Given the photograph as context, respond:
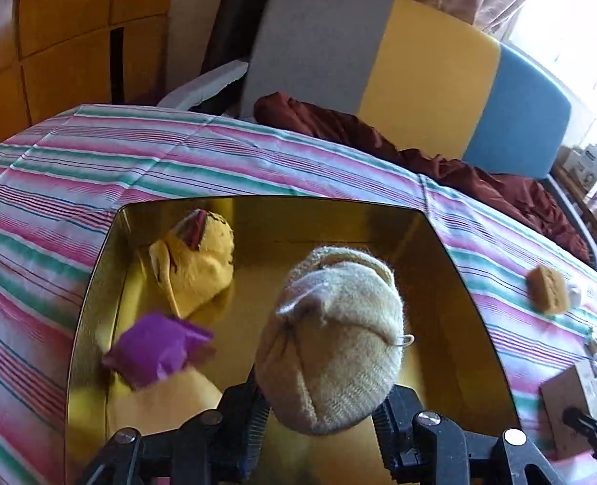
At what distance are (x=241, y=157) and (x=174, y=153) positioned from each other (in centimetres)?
9.3

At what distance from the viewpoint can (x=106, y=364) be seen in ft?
0.512

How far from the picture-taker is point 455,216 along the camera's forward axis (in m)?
0.377

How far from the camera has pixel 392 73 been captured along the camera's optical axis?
29.97 inches

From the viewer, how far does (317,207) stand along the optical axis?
0.253 meters

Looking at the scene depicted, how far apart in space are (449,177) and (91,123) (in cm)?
64.3

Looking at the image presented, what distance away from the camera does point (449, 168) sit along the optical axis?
1.452 feet

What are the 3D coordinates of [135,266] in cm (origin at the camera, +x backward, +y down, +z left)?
(-23.0, 1.6, 14.3)

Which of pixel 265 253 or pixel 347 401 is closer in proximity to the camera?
pixel 347 401

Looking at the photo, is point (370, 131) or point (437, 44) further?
point (437, 44)

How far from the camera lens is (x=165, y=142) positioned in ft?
1.242

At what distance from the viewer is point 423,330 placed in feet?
0.753

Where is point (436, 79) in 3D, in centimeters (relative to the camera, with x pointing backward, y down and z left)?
(-73.9, -51.9, -40.8)

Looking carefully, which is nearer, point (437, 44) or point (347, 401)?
point (347, 401)

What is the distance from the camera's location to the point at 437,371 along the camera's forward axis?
0.205 meters

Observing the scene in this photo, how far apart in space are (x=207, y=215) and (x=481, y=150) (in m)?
0.956

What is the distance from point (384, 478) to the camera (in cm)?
14.4

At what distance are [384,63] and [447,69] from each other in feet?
0.647

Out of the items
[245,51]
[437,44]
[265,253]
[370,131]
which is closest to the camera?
[265,253]

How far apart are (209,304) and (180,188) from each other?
158 mm

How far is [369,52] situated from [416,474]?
95.7 centimetres

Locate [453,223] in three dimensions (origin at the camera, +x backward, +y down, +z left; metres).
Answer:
(-0.365, -0.032, -0.211)

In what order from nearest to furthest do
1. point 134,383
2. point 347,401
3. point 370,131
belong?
point 347,401 → point 134,383 → point 370,131
